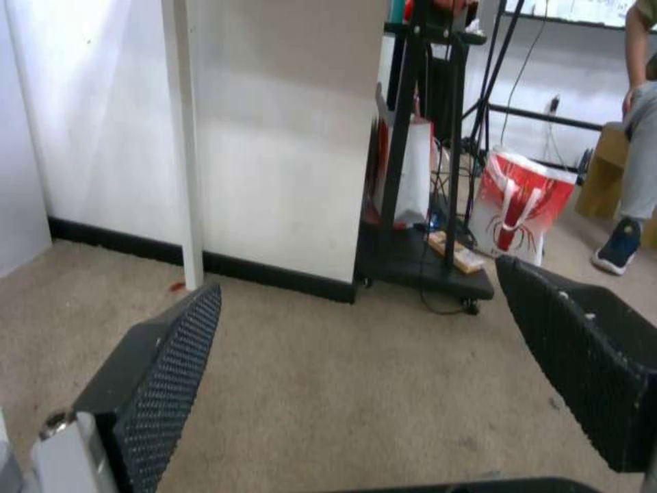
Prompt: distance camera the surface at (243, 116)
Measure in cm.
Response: About 81.3 cm from the camera.

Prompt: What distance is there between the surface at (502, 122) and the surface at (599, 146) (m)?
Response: I'd say 0.847 m.

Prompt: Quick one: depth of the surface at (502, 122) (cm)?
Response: Looks like 262.1 cm.

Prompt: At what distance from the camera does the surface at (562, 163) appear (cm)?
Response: The camera is 266.6 cm from the surface at (562, 163).

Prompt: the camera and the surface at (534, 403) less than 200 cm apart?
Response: yes

